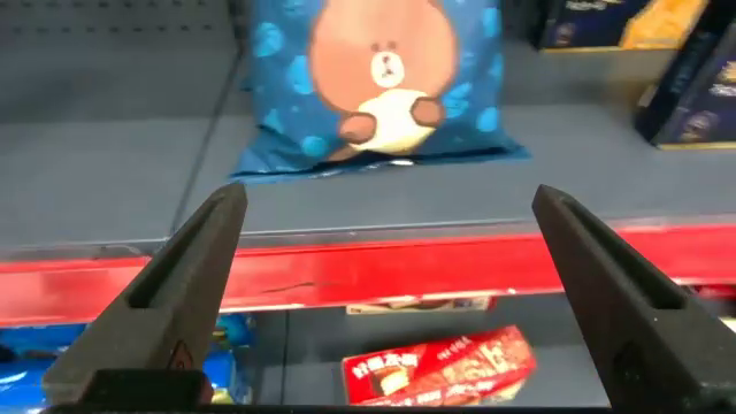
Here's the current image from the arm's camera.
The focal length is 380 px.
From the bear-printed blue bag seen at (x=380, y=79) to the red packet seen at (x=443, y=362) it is 16 inches.
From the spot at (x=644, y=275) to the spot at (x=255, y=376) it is 24 inches.
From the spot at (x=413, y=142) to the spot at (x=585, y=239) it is 7 inches.
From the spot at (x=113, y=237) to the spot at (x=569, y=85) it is 16 inches.
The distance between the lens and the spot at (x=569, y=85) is 15 inches.
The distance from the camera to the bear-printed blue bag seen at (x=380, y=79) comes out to 9 inches.
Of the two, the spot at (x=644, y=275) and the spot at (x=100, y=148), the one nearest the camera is the spot at (x=644, y=275).
